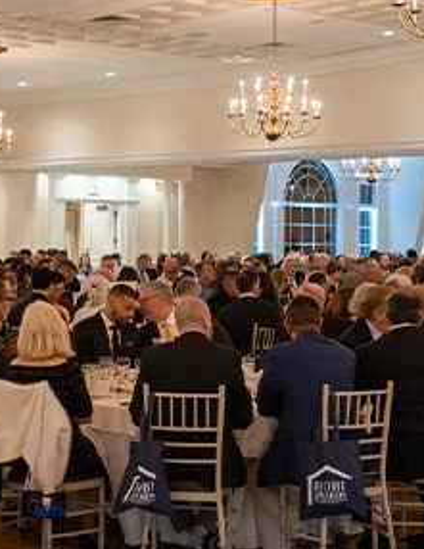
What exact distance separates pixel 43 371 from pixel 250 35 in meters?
12.5

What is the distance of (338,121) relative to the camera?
66.3 ft

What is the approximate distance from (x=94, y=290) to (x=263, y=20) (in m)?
7.32

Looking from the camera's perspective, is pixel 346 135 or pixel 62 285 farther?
pixel 346 135

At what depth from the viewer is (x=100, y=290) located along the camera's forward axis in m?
10.8

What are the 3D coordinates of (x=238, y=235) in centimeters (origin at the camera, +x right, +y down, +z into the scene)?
(50, -74, 2646)

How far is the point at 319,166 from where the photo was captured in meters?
29.7

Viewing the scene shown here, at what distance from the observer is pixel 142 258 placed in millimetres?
17518

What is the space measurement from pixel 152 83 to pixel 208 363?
16.9m

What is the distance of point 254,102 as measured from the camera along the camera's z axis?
22367 mm

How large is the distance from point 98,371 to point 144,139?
15779 mm

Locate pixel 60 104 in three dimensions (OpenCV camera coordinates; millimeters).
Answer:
(-2731, -3058, 25223)

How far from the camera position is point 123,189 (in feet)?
92.5

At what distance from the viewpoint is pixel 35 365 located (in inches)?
260

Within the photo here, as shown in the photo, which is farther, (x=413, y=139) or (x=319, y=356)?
(x=413, y=139)

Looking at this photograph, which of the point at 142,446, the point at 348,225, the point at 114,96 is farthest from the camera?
the point at 348,225

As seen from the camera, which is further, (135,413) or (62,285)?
(62,285)

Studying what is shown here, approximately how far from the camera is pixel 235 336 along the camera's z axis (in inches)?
431

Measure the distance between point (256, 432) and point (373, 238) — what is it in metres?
23.3

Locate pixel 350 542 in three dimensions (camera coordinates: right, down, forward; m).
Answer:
(0.69, 1.35, 7.04)

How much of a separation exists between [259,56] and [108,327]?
11.8 metres

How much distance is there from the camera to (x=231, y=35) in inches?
727

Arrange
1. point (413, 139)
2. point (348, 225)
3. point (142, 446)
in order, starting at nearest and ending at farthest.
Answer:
1. point (142, 446)
2. point (413, 139)
3. point (348, 225)
